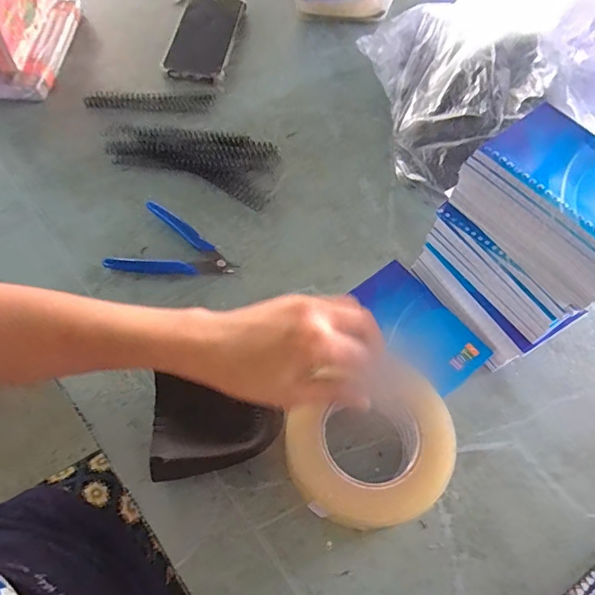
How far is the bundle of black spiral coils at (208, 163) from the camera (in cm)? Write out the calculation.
Edges: (107, 142), (269, 197)
Physical span across the view ≈ 19.7 cm
Span in pixels = √((269 − 107)² + (197 − 142)²) = 171 px
Focal length ≈ 470 px
Depth = focal length × physical span ÷ span in pixels = 470 × 19.7 ÷ 171 = 54.1 cm
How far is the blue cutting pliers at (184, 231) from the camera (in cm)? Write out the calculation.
Edges: (102, 264), (231, 265)
Physical span across the view ≈ 13.4 cm
Span in pixels = √((231 − 102)² + (265 − 264)²) = 129 px
Depth = focal length × physical span ÷ span in pixels = 470 × 13.4 ÷ 129 = 48.8 cm
